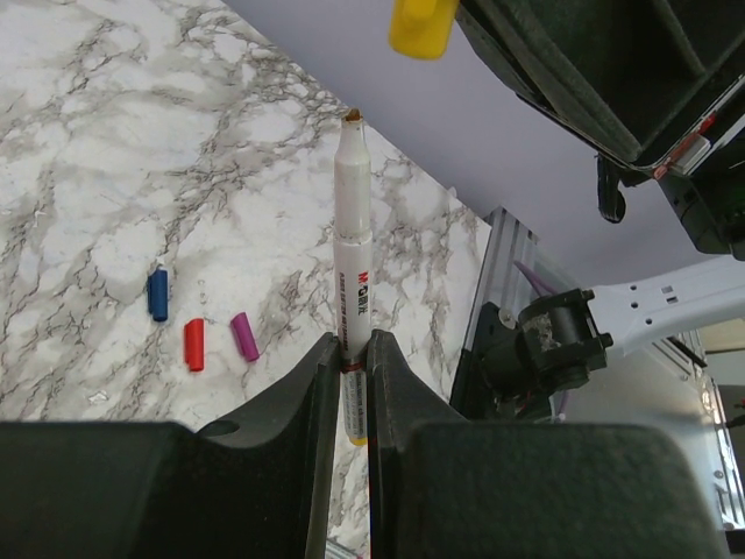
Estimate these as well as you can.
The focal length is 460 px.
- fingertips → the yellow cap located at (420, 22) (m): 0.098
